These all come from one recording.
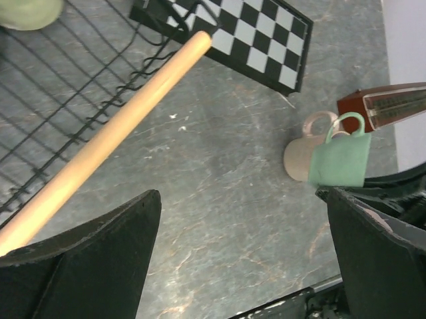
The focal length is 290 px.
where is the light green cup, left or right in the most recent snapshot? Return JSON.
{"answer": "right"}
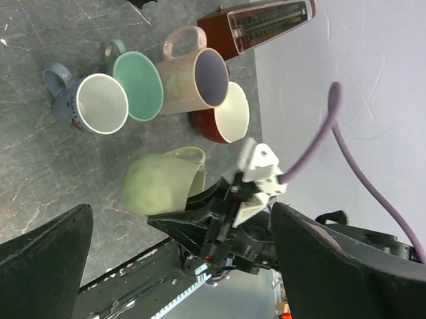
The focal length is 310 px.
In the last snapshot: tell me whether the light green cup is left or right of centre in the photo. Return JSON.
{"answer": "left"}
